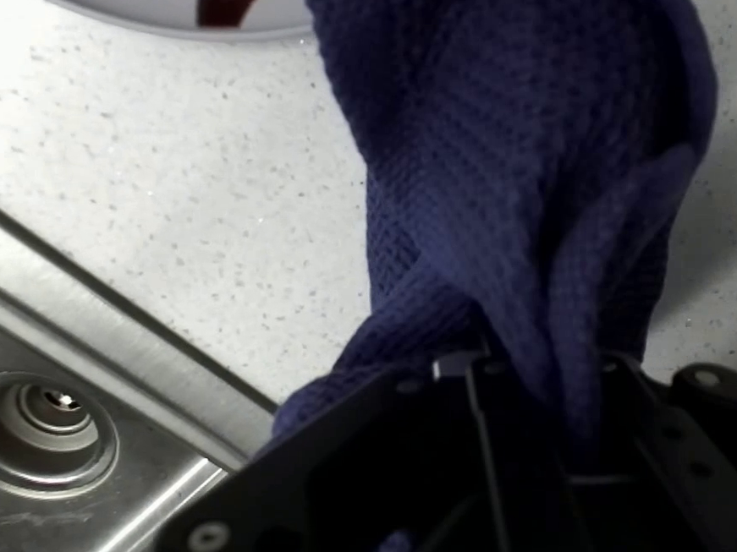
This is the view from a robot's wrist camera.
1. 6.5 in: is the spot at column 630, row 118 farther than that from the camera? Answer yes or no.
no
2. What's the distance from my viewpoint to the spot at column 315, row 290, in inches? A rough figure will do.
It's 11 in away.
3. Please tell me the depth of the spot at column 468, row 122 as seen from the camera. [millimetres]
I'd estimate 141 mm.
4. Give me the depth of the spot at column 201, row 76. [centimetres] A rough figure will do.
That's 23 cm.
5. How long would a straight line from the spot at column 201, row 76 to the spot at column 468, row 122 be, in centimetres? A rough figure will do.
Best guess: 13 cm.
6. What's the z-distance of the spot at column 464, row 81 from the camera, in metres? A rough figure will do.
Estimated at 0.14 m.
